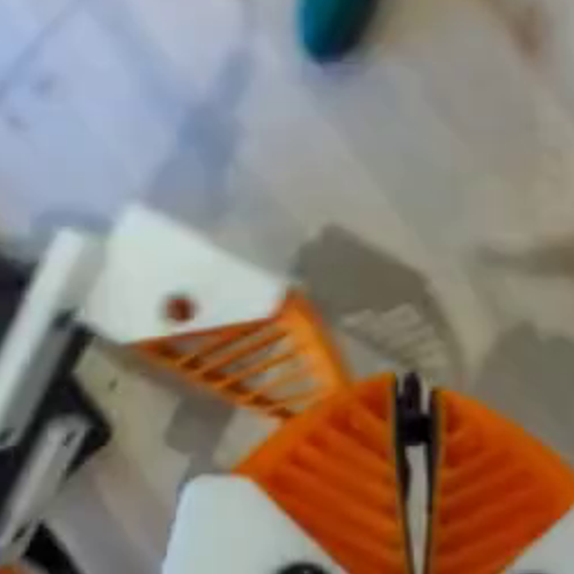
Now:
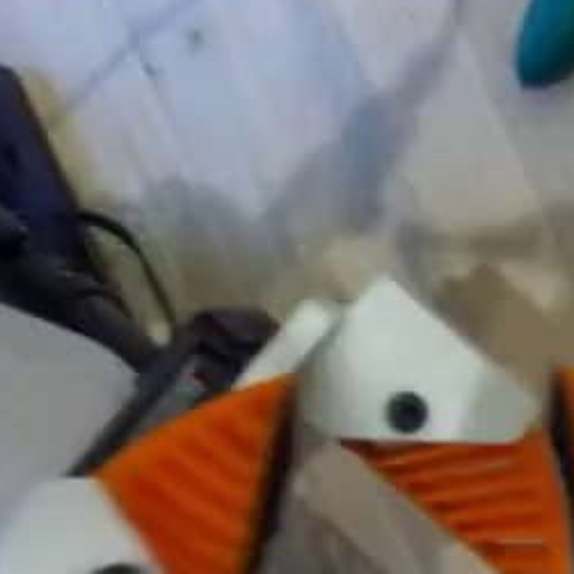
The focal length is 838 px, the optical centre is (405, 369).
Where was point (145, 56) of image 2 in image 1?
[6, 110]
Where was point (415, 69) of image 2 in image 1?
[229, 69]
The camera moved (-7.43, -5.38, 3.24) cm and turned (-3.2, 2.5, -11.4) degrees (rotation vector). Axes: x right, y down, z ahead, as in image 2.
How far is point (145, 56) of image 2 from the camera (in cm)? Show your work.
In image 1: (6, 110)
Lens distortion: small
Corrected for the turn = (6, 110) rotated by (3.2, -2.5, 11.4) degrees = (18, -29)
Shift in x = 18 - 145 = -127 px
Pixels from centre = 18 - 405 = -387 px
Depth = (focal length * move right - pixels from centre * move ahead) / shift = (838 * (-7.43) - (-387) * 3.24) / (-127) = (-6226.34 - (-1253.88)) / (-127) = -4972.46 / (-127) = 39.2 cm
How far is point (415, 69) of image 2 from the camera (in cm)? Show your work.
In image 1: (229, 69)
Lens distortion: small
Corrected for the turn = (229, 69) rotated by (3.2, -2.5, 11.4) degrees = (256, -21)
Shift in x = 256 - 415 = -159 px
Pixels from centre = 256 - 405 = -149 px
Depth = (focal length * move right - pixels from centre * move ahead) / shift = (838 * (-7.43) - (-149) * 3.24) / (-159) = (-6226.34 - (-482.76)) / (-159) = -5743.58 / (-159) = 36.1 cm
